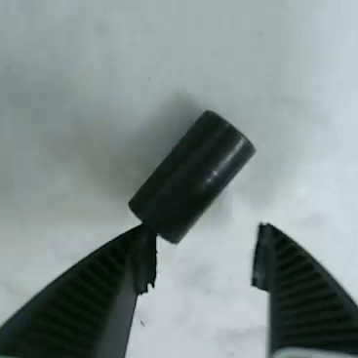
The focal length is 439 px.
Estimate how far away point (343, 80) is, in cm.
12.4
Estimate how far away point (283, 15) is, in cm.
11.7
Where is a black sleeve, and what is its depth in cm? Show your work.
Position in the image: (191, 176)
Edge pixels: (148, 227), (233, 127)
Span in pixels = sqrt((233 - 148)**2 + (227 - 127)**2) = 131 px
True span ~ 3.4 cm
Depth = focal length * true span / span in pixels = 439 * 3.4 / 131 = 11.4 cm
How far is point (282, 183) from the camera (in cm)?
13.0
